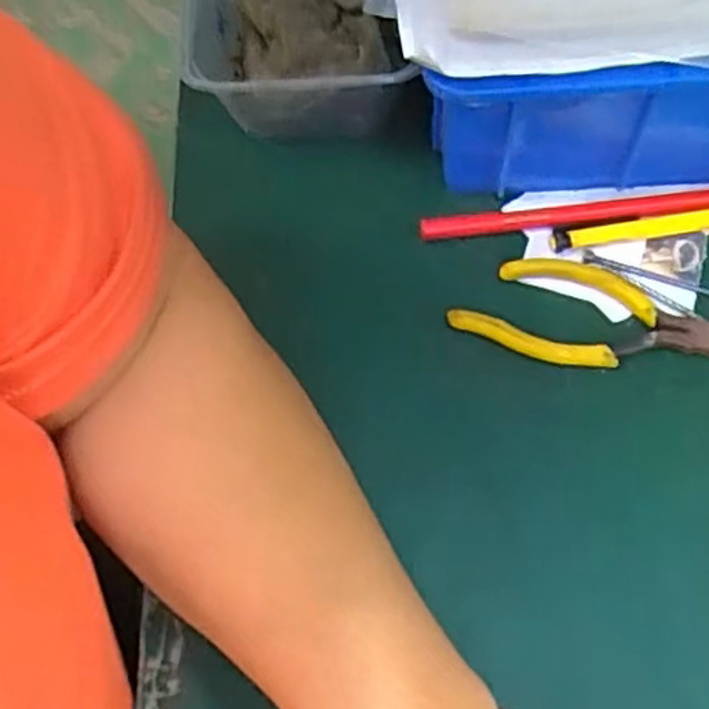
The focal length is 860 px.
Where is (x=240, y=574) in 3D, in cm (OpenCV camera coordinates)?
(-3.5, 6.8, 26.8)

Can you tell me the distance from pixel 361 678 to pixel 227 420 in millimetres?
91

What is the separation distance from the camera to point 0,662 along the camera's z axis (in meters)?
0.223

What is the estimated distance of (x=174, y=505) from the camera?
27.7 cm

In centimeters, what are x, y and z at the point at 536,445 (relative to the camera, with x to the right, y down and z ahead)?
(7.4, 3.7, 35.5)

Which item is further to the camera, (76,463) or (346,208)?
(346,208)

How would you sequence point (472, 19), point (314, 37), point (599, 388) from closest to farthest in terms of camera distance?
point (472, 19) → point (599, 388) → point (314, 37)

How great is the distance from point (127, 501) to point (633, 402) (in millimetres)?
205

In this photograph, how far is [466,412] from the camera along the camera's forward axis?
0.363 metres

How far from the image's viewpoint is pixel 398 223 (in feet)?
1.302

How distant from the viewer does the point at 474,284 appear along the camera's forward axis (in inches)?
15.01

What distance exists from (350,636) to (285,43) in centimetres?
27.4

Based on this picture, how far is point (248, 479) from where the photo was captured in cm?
28.1

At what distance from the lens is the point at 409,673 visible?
257 mm

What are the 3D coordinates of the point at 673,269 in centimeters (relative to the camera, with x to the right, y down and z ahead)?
(14.1, -3.8, 38.0)

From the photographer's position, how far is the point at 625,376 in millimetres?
360

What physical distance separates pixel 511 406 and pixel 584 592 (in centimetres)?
7.7

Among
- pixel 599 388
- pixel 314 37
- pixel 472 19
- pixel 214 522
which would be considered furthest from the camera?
pixel 314 37

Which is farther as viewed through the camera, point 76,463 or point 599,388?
point 599,388

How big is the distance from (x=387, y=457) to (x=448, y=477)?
2.6 centimetres

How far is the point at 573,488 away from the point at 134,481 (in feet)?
0.570

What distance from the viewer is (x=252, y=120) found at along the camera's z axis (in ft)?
1.373

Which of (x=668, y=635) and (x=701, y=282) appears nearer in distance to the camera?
(x=668, y=635)
